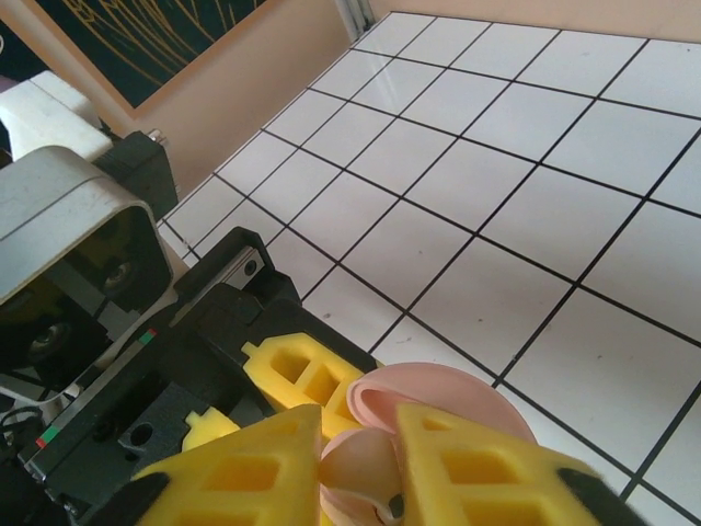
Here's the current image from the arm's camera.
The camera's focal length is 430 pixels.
the spot at pixel (176, 367) rearward offset from the spot at pixel (119, 275) = 3.5cm.
the spot at pixel (322, 373) camera range = 12.5cm.
depth reading for the spot at pixel (332, 403) = 12.1cm.
line length the spot at pixel (341, 155) to the spot at pixel (322, 373) = 46.1cm.
closer to camera (the spot at pixel (102, 86) vs the spot at pixel (30, 335)) = The spot at pixel (30, 335).
